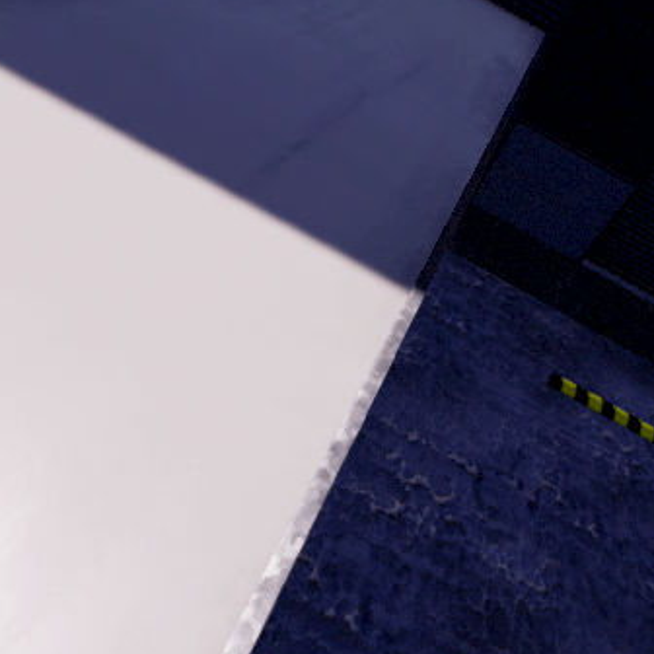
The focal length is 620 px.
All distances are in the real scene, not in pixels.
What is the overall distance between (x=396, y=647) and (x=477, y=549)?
1544 millimetres

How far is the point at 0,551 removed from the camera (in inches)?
57.3

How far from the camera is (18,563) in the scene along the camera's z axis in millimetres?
1448

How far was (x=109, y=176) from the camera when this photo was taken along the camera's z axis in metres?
2.55

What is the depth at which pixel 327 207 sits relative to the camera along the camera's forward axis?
2.94 metres

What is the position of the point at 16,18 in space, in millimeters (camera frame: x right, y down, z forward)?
(-1440, -1461, 3180)

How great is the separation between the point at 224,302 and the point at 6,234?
702 millimetres

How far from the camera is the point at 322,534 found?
21.0 ft

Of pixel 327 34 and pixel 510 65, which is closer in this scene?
pixel 327 34

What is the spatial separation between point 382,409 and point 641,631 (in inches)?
156

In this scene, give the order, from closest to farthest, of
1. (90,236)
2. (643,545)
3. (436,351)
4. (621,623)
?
(90,236) < (621,623) < (643,545) < (436,351)

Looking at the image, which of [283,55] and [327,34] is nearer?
[283,55]

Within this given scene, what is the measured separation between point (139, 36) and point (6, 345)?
7.62 feet

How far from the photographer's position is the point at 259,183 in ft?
9.43

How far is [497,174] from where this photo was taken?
9.25 meters

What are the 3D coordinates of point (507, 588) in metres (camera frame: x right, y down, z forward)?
(1.99, 2.86, 6.59)

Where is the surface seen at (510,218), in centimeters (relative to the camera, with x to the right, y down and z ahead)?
(295, -172, 960)

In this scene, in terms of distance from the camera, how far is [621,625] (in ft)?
21.9

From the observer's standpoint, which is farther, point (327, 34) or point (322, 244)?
point (327, 34)

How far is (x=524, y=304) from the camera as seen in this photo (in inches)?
418

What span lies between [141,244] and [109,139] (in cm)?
67

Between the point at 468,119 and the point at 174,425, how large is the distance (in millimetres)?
3511

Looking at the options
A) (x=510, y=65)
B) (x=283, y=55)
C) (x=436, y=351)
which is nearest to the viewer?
(x=283, y=55)
